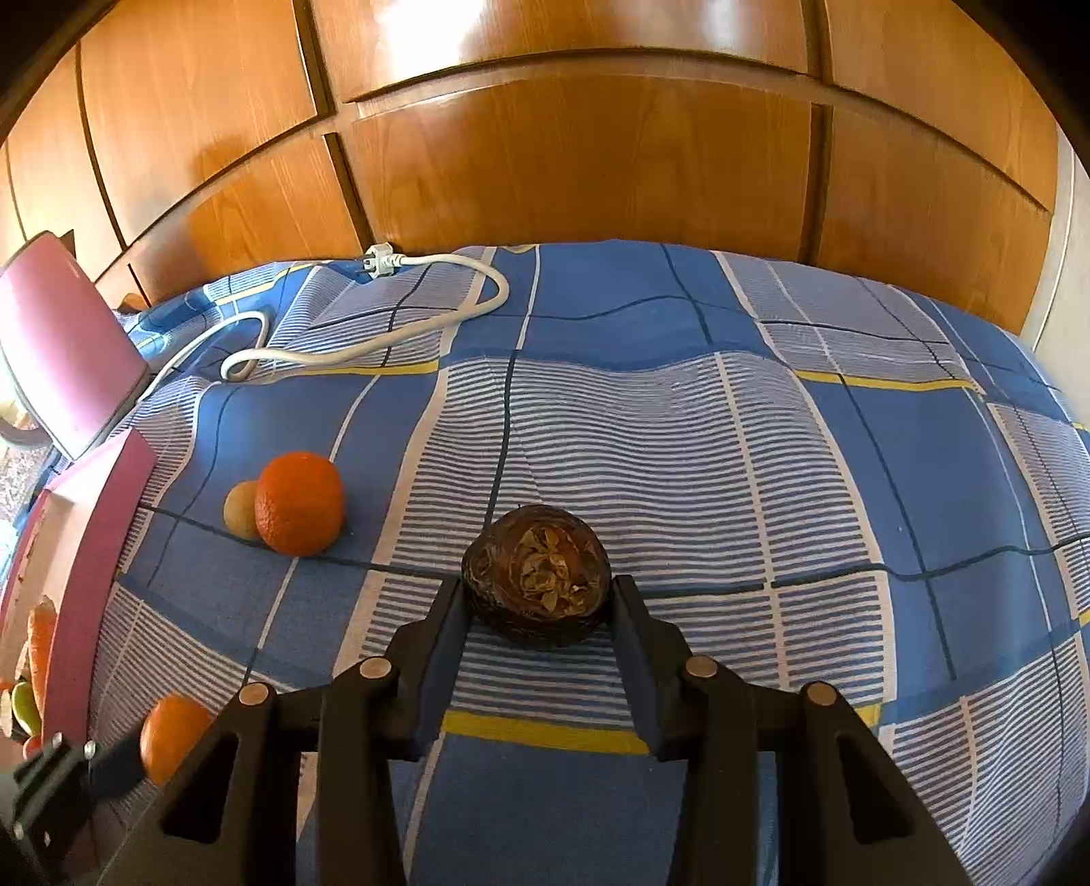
- If you read the photo like a line of English text, does the yellowish fruit at pixel (240, 521) come after or before the middle?
- Before.
- Which would be the incorrect pick if the instruction was 'take the one on the right in this view', the dark round fruit at pixel (535, 573) or the yellowish fruit at pixel (240, 521)?
- The yellowish fruit.
